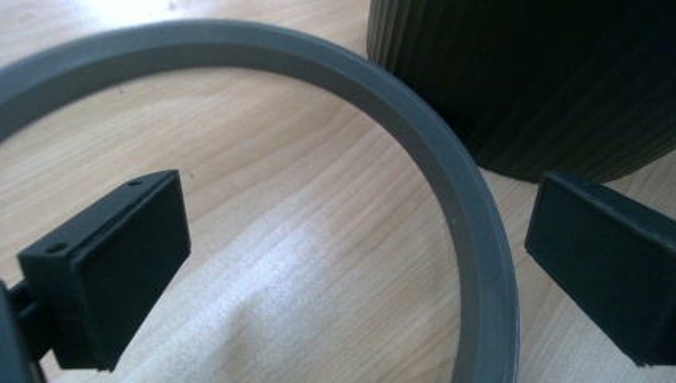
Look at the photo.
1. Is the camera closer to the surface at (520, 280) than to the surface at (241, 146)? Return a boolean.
True
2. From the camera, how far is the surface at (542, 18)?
About 11.3 cm
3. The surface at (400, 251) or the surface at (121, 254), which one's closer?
The surface at (121, 254)
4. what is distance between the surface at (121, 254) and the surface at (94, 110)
About 15.2 cm
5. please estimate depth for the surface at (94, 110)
About 17.9 cm
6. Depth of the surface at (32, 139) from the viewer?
About 16.7 cm
